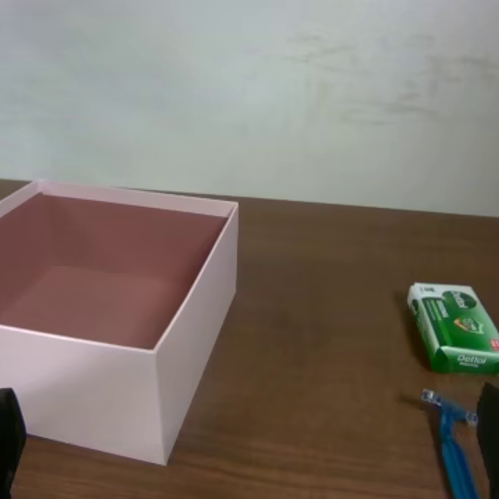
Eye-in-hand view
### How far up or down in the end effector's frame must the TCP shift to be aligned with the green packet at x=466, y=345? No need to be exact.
Down by 13 cm.

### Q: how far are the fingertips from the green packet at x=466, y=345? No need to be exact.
30 cm.

